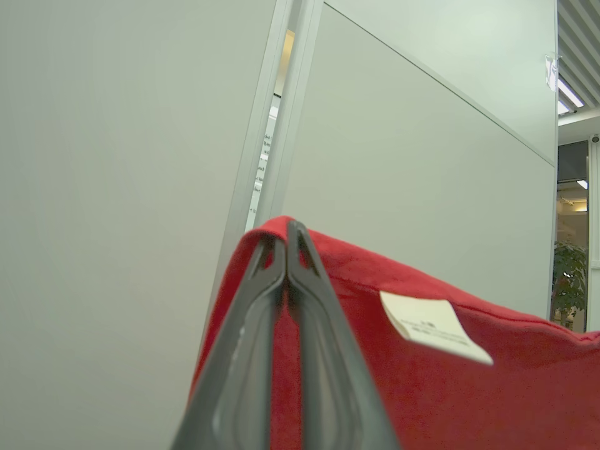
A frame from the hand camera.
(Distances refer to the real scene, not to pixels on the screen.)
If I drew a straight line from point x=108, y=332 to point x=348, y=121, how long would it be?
49 centimeters
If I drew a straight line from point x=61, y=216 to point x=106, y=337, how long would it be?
15 centimeters
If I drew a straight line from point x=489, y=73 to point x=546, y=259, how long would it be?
57 centimeters
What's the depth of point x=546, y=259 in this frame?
95 centimeters
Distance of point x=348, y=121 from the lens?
55 centimeters
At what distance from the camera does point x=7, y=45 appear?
30 centimeters
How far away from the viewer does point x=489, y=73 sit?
81 centimeters
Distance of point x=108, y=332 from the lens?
35 centimeters
